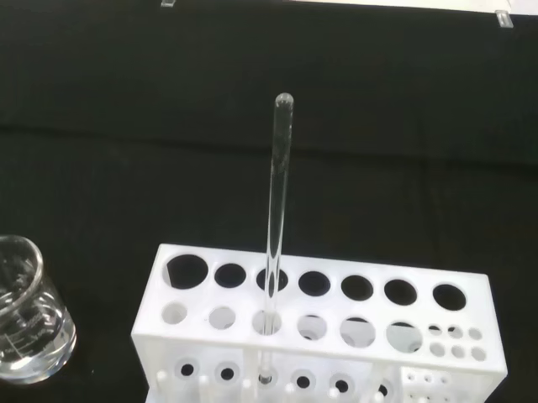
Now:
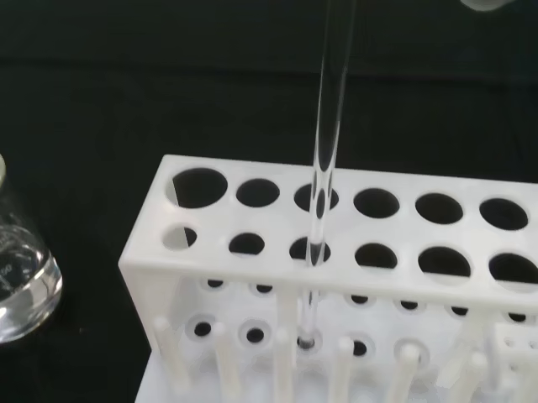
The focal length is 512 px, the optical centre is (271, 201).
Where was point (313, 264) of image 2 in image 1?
[268, 332]
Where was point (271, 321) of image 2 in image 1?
[239, 363]
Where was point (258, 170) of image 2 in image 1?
[230, 256]
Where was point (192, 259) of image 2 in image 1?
[183, 331]
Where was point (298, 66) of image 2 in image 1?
[261, 137]
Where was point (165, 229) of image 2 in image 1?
[163, 307]
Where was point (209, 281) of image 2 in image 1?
hidden
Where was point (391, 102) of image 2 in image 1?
[336, 171]
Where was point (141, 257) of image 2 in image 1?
[147, 330]
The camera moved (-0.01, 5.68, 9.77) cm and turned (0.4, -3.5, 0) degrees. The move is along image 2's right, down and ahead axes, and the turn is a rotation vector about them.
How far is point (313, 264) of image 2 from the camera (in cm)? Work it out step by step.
Match in image 1: (268, 332)
Lens distortion: small
With the camera's turn undone = (268, 332) rotated by (-0.4, 3.5, 0) degrees = (299, 336)
Disparity in y = 336 - 264 = 72 px
Pixels from centre = 336 - 201 = 135 px
Depth = (focal length * move down - pixels from centre * move ahead) / disparity = (512 * 5.68 - 135 * 9.77) / 72 = (2908.16 - 1318.95) / 72 = 1589.21 / 72 = 22.1 cm
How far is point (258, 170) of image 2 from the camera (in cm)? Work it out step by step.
Match in image 1: (230, 256)
Lens distortion: small
With the camera's turn undone = (230, 256) rotated by (-0.4, 3.5, 0) degrees = (261, 259)
Disparity in y = 259 - 170 = 89 px
Pixels from centre = 259 - 201 = 58 px
Depth = (focal length * move down - pixels from centre * move ahead) / disparity = (512 * 5.68 - 58 * 9.77) / 89 = (2908.16 - 566.66) / 89 = 2341.5 / 89 = 26.3 cm
